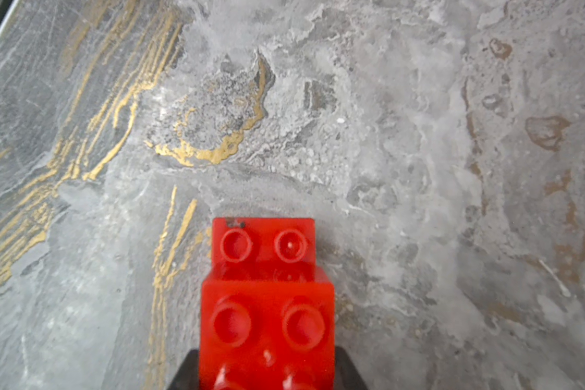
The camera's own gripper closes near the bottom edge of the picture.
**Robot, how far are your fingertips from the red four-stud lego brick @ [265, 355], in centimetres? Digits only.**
1.9

